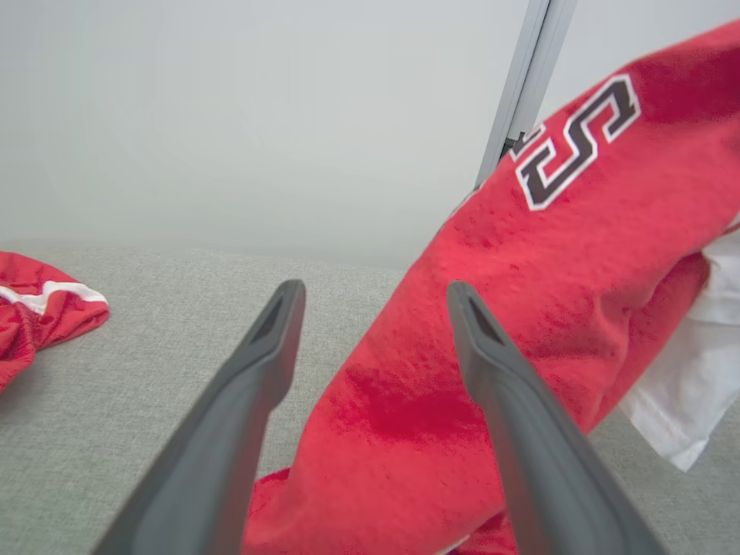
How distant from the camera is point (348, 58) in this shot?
56.6 cm

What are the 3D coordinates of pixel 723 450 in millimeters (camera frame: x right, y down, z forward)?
(257, 127, 255)

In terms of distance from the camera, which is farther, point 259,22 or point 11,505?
point 259,22

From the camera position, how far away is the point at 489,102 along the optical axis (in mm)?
600

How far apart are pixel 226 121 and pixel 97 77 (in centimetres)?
19.7

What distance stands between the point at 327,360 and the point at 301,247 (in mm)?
475

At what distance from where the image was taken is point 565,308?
145 millimetres

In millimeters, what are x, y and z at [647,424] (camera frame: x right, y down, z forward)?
(163, 87, 213)

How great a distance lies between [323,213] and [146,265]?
0.362 meters

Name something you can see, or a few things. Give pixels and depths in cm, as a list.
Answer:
- table (89, 448): 20.3 cm

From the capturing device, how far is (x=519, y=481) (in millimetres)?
63

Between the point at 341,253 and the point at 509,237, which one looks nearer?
the point at 509,237

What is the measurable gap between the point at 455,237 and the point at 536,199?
43mm

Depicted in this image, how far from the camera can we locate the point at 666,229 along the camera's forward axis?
144 mm

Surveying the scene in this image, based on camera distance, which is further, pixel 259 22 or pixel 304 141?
pixel 304 141

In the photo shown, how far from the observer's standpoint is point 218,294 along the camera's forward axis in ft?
1.124

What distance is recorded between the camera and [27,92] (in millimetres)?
579

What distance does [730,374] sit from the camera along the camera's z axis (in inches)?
7.43
